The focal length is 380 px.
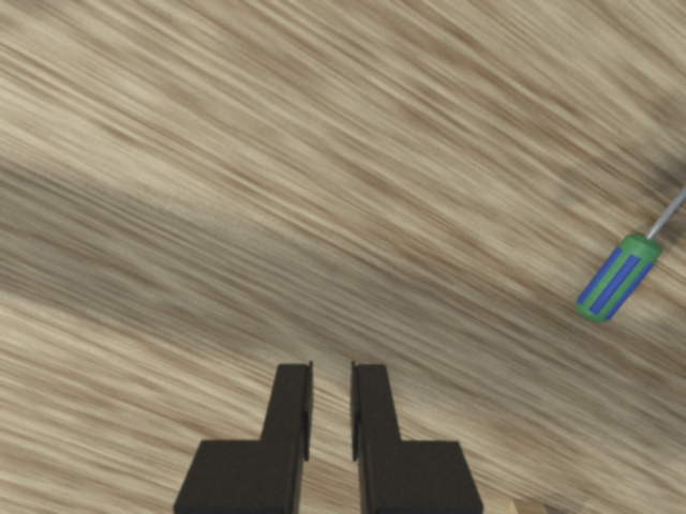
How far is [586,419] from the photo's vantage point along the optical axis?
0.25 meters

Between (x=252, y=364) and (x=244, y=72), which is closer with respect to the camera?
(x=244, y=72)

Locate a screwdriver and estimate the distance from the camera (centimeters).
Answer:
[623, 271], 19.2 centimeters

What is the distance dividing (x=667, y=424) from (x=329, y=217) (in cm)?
26.6

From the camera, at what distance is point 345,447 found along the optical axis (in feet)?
0.85

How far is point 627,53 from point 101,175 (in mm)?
253

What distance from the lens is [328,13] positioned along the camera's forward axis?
0.16 m

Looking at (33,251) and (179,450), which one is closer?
(33,251)

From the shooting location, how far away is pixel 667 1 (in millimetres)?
162

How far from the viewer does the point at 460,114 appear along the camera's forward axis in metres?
0.18

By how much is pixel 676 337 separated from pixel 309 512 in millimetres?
273

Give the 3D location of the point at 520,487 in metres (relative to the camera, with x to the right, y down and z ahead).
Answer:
(0.129, 0.168, 0.276)

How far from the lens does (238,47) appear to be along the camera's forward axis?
167 millimetres

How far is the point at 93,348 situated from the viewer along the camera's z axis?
0.744 ft

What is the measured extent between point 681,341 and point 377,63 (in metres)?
0.24

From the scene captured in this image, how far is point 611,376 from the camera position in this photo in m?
0.24

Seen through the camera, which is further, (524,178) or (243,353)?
(243,353)

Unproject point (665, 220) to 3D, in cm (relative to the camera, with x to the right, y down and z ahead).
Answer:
(16.0, -1.8, 18.8)
